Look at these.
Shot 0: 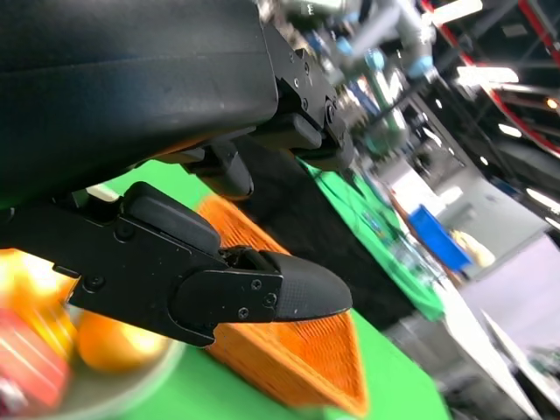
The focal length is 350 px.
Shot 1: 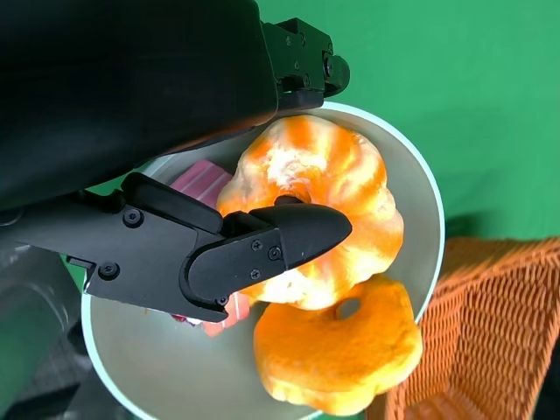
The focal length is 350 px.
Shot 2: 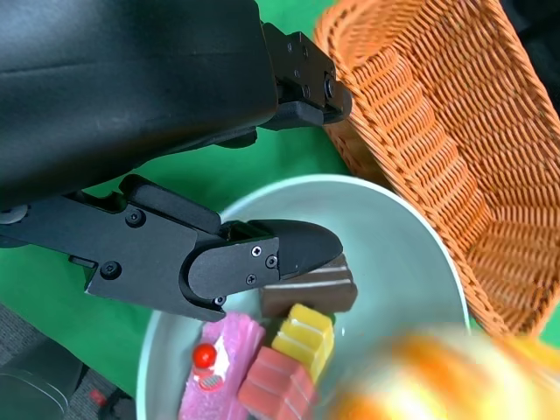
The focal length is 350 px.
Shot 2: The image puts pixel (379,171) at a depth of 26.6 cm.
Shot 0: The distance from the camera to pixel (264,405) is 40.7 cm.
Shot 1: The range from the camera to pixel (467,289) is 38.9 cm.
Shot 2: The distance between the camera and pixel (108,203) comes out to 10.2 cm.
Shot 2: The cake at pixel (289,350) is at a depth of 21.0 cm.
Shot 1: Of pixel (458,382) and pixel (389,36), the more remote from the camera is pixel (458,382).
